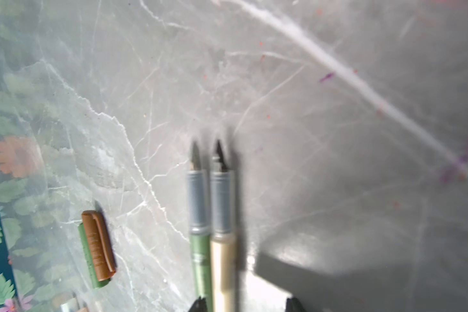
| end effector lateral offset to the cream-barrelled pen at (222, 267) | 1 cm left |
